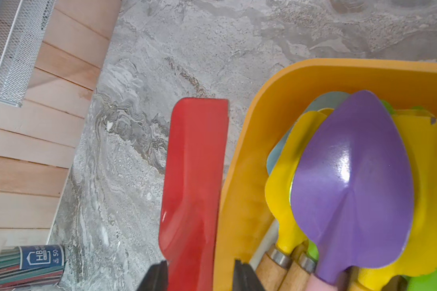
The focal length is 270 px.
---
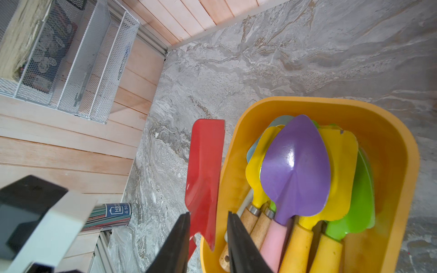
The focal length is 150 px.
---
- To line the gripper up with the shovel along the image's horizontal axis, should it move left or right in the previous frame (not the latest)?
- Right.
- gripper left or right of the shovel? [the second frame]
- Left.
